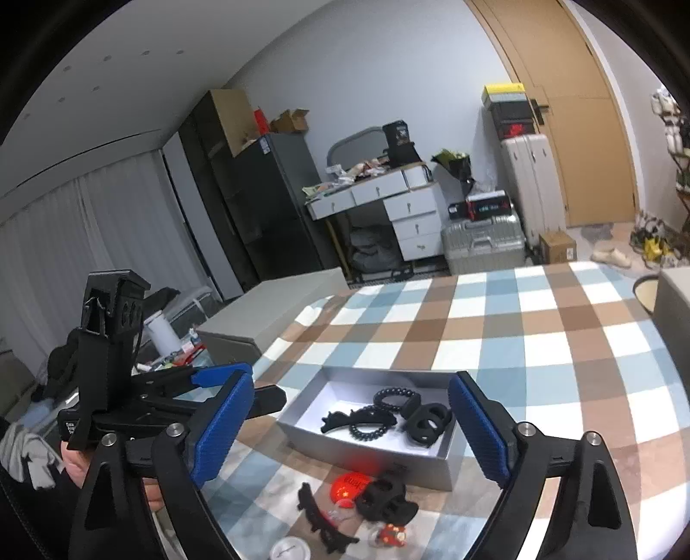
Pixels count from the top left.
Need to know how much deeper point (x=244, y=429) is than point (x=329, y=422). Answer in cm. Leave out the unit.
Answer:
5.7
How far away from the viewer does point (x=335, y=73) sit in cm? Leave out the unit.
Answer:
167.4
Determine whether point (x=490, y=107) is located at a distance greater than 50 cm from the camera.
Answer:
yes
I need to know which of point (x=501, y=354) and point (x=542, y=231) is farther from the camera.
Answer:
point (x=542, y=231)
